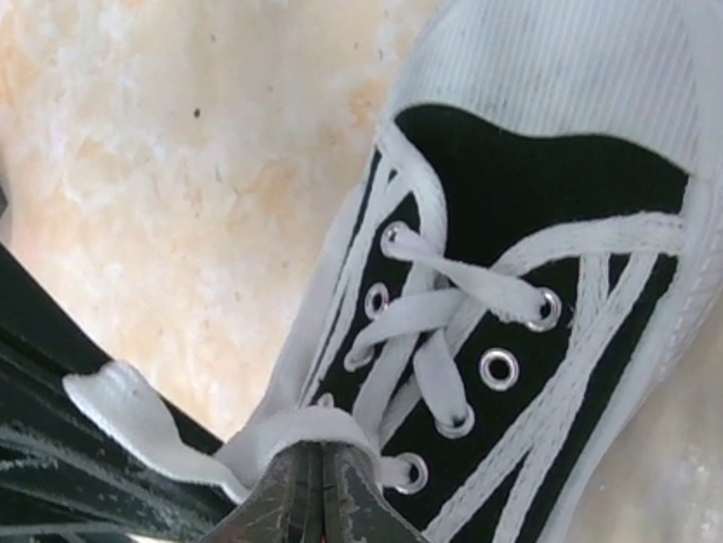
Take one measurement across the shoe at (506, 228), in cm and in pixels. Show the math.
Real span ≈ 8.6 cm
Edges: (370, 155), (694, 330)
Span in the image = √((694 − 370)² + (330 − 155)²) = 368 px
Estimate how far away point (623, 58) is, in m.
0.145
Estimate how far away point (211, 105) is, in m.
0.282
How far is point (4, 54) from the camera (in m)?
0.372
